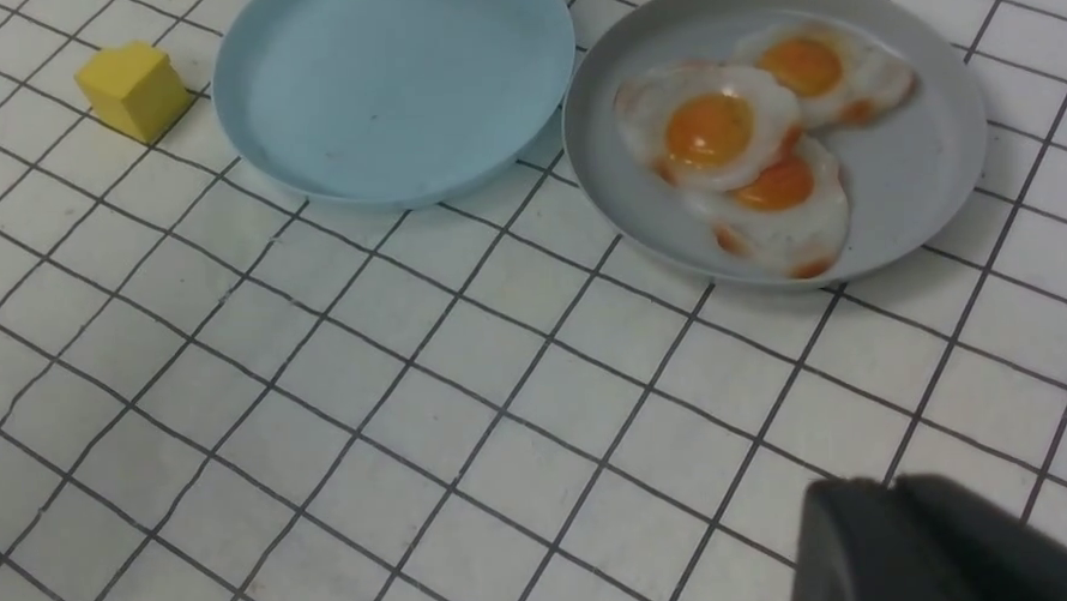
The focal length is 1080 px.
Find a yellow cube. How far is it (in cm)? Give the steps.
Pixel: (139, 96)
Edge pixels: (98, 51), (170, 123)
Size in the image = √((170 - 98)² + (123 - 51)²) = 102 px
Actual size ≈ 5.0 cm
Depth = focal length · actual size / size in the image = 1080 · 5.0 / 102 = 52.9 cm
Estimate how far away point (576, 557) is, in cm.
42.0
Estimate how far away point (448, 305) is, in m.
0.489
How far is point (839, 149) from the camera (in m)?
0.504
